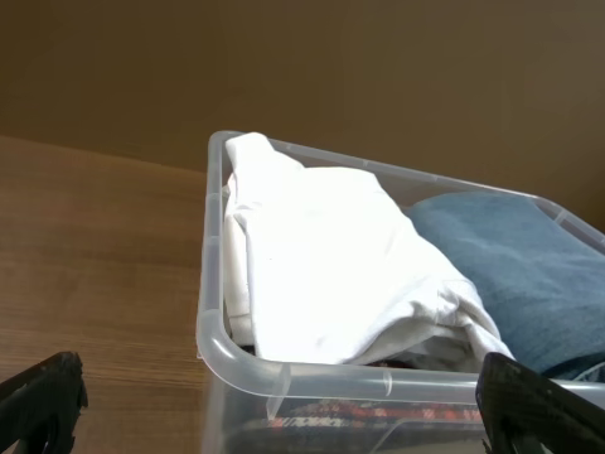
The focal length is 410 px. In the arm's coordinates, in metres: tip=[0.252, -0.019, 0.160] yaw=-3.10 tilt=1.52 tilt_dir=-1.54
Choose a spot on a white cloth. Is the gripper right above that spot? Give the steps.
White cloth: pixel (319, 273)
Spot straight below the gripper: below the picture
Offset right in the picture ≈ 0.034 m
Offset up in the picture ≈ 0.125 m
Picture right, in the arm's axes = (cos(yaw), sin(yaw)) = (cos(-3.10), sin(-3.10)) = (-0.999, -0.042)
Picture up, in the arm's axes = (-sin(yaw), cos(yaw)) = (0.042, -0.999)
Move = offset right × picture right + offset up × picture up = 0.034 × (-0.999, -0.042) + 0.125 × (0.042, -0.999) = (-0.029, -0.126) m
Goal = tip + move = (0.252, -0.019) + (-0.029, -0.126) = (0.223, -0.145) m
Length of the move = √((-0.029)² + (-0.126)²) = 0.129 m
Lined up (within 0.02 m)? 0.129 ≥ 0.02, so no
